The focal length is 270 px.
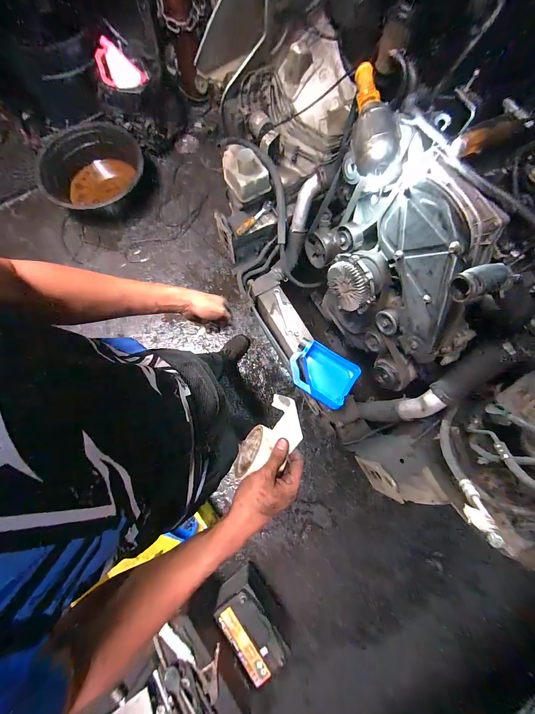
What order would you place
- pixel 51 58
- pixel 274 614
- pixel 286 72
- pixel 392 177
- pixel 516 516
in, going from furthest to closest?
pixel 51 58, pixel 274 614, pixel 286 72, pixel 516 516, pixel 392 177

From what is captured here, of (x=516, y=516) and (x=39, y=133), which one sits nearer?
(x=516, y=516)

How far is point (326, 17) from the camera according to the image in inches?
30.75

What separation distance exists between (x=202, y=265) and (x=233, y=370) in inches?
27.38

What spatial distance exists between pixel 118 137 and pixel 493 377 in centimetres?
229.5

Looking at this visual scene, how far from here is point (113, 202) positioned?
5.156 feet

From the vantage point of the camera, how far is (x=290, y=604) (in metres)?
1.130

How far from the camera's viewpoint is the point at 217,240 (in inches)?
64.37

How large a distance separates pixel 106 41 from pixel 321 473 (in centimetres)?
246.4

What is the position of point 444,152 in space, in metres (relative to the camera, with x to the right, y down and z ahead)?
(0.312, -0.361, 0.467)

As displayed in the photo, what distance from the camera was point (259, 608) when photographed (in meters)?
1.098

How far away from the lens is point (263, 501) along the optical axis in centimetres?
35.5

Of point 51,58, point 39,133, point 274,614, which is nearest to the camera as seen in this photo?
point 274,614

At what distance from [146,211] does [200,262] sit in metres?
0.461

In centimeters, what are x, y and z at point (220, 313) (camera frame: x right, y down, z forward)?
(-9.9, -9.0, 55.4)

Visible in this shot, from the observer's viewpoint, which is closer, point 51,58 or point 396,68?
point 396,68

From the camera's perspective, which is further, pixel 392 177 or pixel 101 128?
pixel 101 128

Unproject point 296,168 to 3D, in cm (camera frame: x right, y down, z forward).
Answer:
(10.7, -70.8, 99.9)

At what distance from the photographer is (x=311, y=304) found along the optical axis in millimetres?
1440

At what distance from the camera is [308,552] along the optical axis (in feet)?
4.185

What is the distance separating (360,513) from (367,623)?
414 millimetres

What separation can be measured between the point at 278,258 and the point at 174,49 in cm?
143.7

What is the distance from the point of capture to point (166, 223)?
5.456ft
